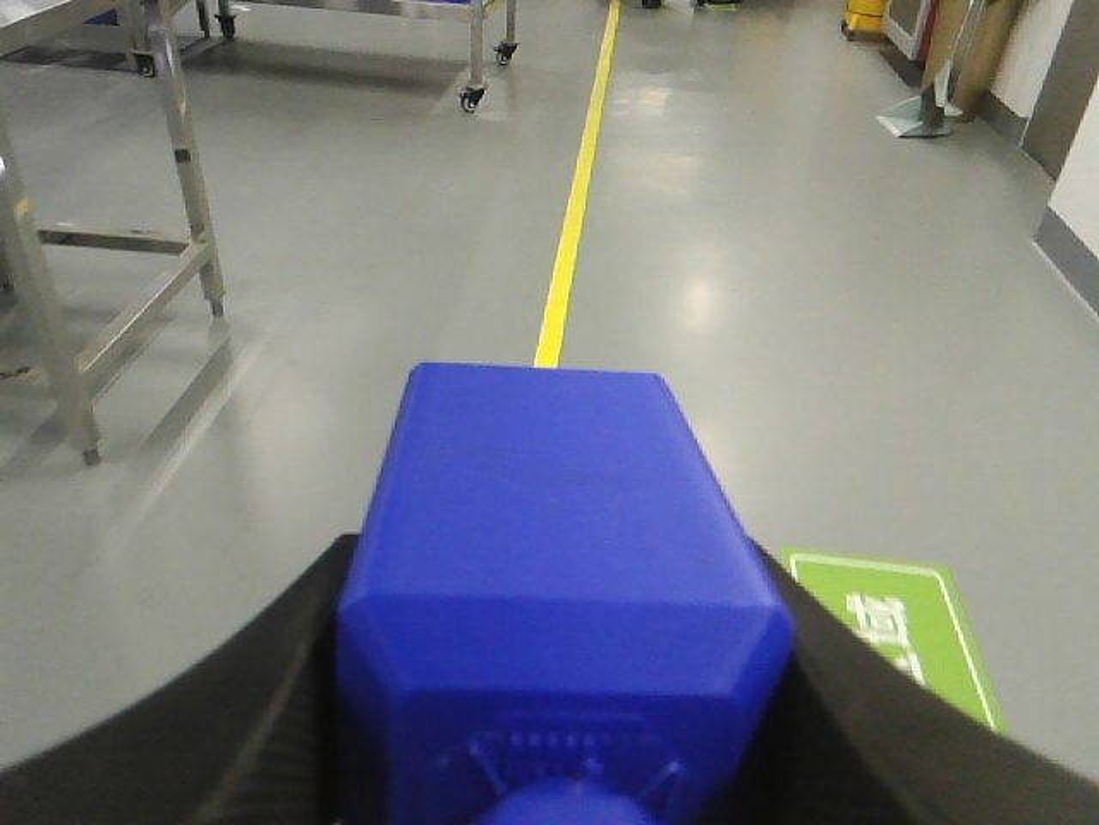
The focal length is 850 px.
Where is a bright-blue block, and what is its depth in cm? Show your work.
Pixel: (562, 611)
Opposite edges: (344, 594), (777, 594)
Size in pixels = 777 − 344 = 433 px
Actual size ≈ 4.5 cm
Depth = focal length × actual size ÷ size in pixels = 850 × 4.5 ÷ 433 = 8.8 cm
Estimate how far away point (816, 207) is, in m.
2.853
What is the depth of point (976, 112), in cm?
370.6
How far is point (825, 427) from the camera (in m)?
1.848
